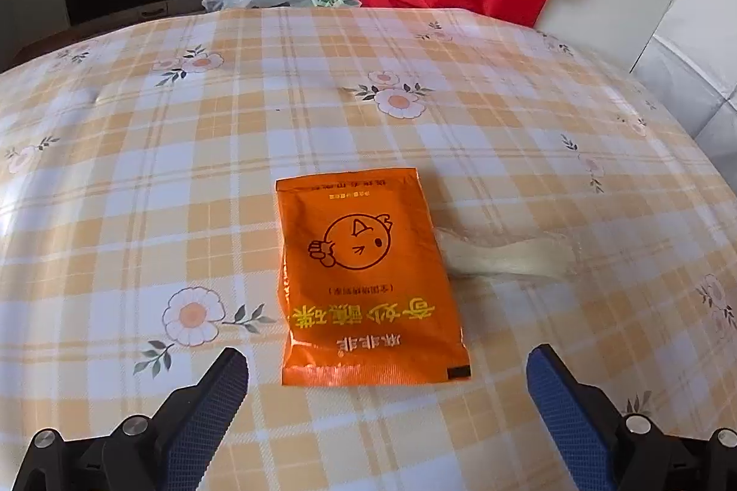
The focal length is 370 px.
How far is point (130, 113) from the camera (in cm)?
21.3
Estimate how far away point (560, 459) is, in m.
0.142
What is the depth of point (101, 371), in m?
0.123
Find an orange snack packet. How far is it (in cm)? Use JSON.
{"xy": [365, 297], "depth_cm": 15.4}
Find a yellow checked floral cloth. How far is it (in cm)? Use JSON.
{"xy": [93, 208], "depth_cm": 16.6}
